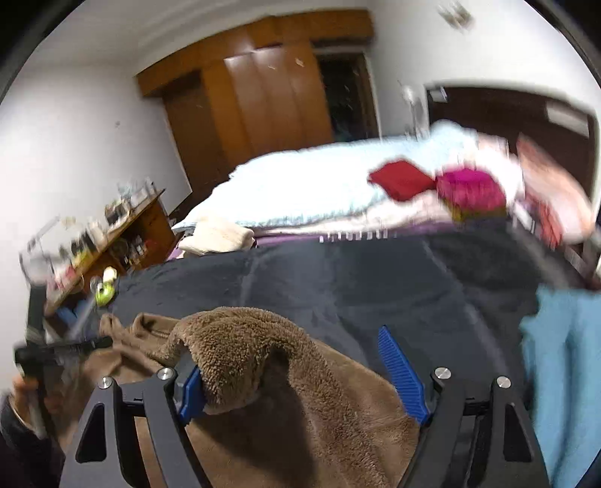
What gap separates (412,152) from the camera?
3.790ft

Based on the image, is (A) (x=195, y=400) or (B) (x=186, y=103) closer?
(A) (x=195, y=400)

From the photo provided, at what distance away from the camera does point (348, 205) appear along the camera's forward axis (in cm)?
87.4

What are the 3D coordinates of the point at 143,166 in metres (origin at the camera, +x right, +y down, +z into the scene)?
(-2.232, -1.369, 2.452)

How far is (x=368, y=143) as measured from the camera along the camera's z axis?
1.54m

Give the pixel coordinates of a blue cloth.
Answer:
(564, 356)

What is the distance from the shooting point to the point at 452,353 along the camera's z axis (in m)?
0.19

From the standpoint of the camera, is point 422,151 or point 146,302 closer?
point 146,302

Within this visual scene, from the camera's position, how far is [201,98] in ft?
8.86

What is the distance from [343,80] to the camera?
311.8cm

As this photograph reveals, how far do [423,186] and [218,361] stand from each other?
3.313 ft

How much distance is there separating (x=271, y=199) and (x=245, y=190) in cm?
24.3

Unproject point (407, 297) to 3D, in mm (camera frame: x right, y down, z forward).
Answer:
(132, 42, 270)

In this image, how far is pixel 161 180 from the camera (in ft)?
9.41

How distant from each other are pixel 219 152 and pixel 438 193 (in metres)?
3.46

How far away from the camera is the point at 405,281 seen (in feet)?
0.96

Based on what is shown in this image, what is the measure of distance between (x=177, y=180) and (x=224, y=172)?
0.84m
